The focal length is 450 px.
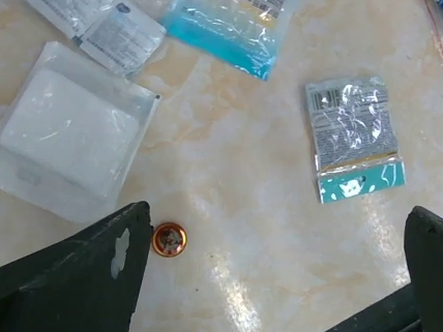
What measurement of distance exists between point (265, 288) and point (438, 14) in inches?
11.24

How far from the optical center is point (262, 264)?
0.35 meters

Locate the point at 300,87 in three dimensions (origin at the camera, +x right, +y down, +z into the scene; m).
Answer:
(0.066, -0.065, 0.365)

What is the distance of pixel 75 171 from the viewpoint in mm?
341

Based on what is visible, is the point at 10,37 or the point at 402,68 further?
the point at 402,68

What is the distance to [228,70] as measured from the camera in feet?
1.18

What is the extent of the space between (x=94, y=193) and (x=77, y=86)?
0.259 feet

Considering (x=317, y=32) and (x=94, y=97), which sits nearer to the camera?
(x=94, y=97)

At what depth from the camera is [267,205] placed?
0.36m

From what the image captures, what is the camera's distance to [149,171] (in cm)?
34.9

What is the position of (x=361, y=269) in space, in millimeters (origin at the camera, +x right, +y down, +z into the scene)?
(117, 86, 363)

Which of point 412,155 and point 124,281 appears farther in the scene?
point 412,155

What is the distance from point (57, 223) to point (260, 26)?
217 millimetres

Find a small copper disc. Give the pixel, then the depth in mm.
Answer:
(170, 239), 342 mm

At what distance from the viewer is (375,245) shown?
1.199 ft

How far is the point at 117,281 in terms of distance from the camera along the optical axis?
0.400 ft

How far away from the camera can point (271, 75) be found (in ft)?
1.19

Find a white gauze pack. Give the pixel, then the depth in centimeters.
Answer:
(67,129), 33.9 centimeters

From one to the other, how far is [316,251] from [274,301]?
52mm
